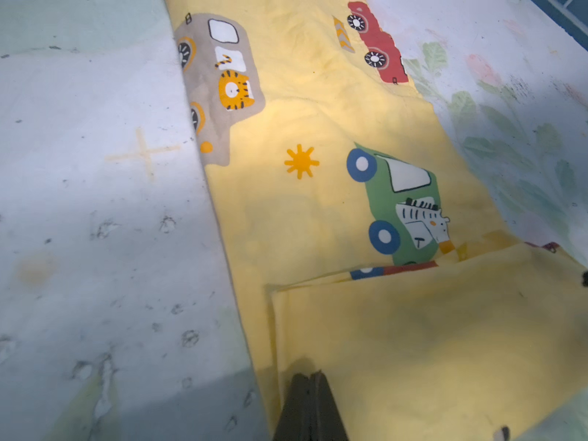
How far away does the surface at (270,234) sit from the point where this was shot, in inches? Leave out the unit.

4.6

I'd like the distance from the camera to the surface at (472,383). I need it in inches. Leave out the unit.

3.9

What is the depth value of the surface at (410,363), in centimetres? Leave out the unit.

9.9

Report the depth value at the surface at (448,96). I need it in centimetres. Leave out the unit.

21.7

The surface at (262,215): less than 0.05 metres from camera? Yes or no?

No.

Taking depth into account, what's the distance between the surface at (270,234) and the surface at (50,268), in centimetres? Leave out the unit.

8.4

